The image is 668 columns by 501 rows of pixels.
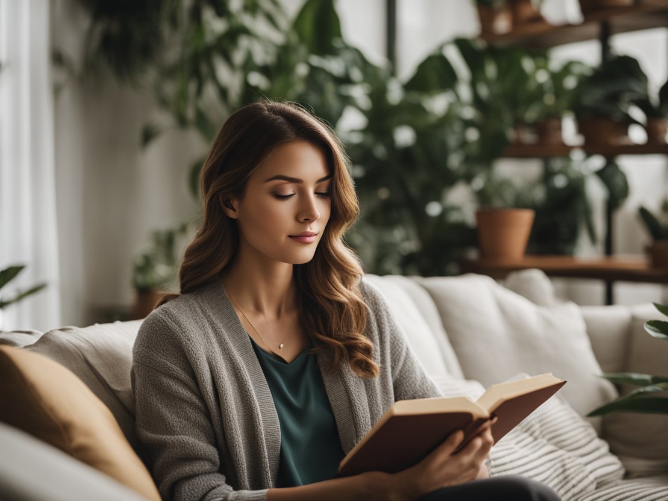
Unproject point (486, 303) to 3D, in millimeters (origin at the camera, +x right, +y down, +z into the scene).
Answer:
(446, 155, 2285)

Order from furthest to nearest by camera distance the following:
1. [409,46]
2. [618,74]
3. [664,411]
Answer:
[409,46]
[618,74]
[664,411]

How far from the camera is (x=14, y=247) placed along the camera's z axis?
335 centimetres

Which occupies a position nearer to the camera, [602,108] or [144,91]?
[602,108]

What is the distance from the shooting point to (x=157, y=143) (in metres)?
4.37

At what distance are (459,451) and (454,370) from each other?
93cm

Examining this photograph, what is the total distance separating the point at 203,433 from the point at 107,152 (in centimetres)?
308

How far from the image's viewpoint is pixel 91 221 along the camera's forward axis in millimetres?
4044

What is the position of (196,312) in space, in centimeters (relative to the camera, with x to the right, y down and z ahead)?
(-25, 11, 140)

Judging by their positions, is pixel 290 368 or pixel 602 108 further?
pixel 602 108

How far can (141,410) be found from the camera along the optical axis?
4.29ft

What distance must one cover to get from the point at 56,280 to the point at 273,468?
2.53 metres

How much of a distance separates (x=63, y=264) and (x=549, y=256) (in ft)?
7.71

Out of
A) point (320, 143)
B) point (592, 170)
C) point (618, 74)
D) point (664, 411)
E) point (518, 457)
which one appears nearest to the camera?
point (664, 411)

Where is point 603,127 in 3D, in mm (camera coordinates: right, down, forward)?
(1097, -501, 3184)

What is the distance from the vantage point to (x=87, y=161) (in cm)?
401

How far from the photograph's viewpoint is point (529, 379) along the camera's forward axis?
4.16 feet

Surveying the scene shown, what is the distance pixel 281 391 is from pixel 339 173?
418 mm

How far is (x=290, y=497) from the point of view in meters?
1.22

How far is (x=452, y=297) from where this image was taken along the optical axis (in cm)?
228

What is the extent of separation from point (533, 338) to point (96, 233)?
8.50 ft

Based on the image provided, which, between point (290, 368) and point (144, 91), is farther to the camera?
point (144, 91)

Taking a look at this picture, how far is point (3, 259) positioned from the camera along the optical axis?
3.32 metres
